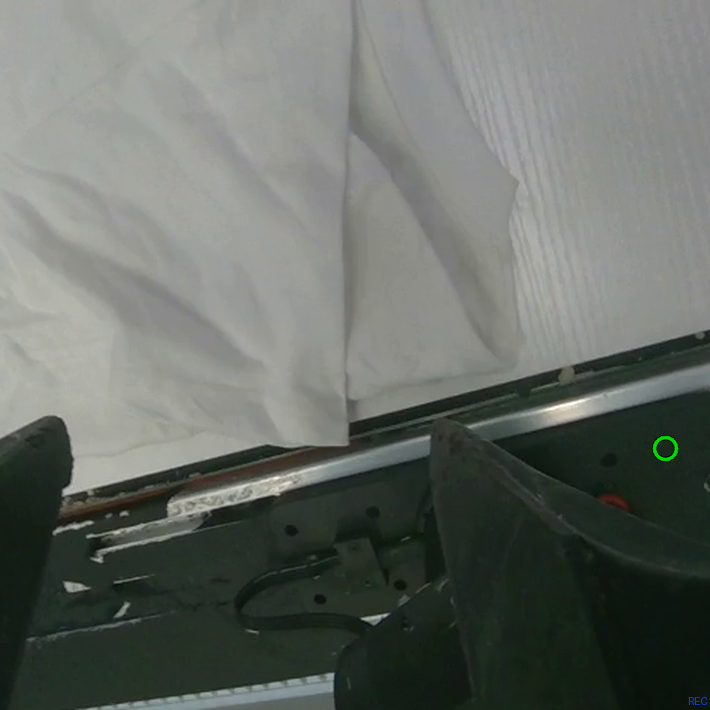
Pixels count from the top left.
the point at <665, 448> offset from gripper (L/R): Right: 17 cm
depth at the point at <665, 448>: 26 cm
